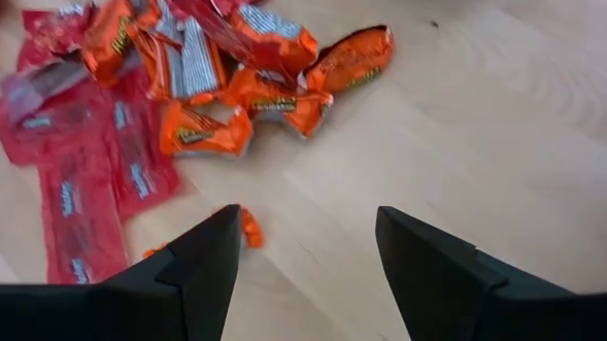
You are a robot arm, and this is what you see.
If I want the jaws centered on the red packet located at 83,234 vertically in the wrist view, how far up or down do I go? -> Down 7.9 centimetres
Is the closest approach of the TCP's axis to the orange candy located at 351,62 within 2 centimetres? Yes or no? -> No
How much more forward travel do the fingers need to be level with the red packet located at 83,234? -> 10.5 centimetres
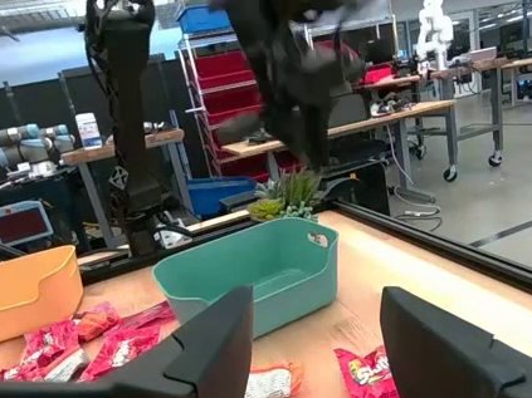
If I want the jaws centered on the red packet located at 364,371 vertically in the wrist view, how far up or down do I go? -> Down 17.3 centimetres
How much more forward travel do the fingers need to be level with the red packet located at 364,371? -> 17.7 centimetres
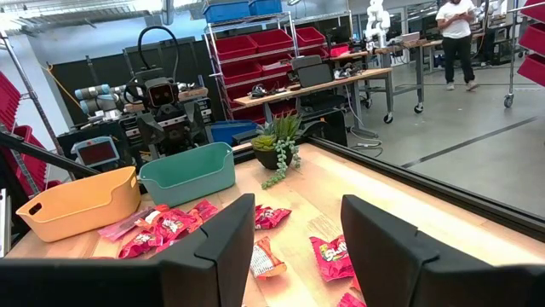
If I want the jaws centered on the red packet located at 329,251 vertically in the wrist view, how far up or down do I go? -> Down 17.2 centimetres
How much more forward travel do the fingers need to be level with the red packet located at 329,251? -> 17.7 centimetres
